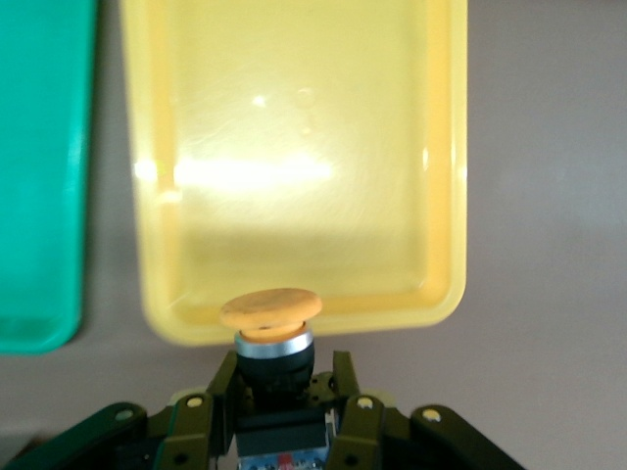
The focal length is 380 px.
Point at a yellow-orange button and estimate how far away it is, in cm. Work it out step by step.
Pixel: (271, 309)
Opposite edges: (219, 316), (320, 310)
Apparent size = √((320 - 219)² + (316 - 310)²) = 101 px
Physical size ≈ 3.8 cm
Distance = focal length × physical size / apparent size = 380 × 3.8 / 101 = 14.3 cm
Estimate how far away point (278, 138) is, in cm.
32.0
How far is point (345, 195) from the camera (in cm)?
33.3
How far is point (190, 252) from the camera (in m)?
0.317
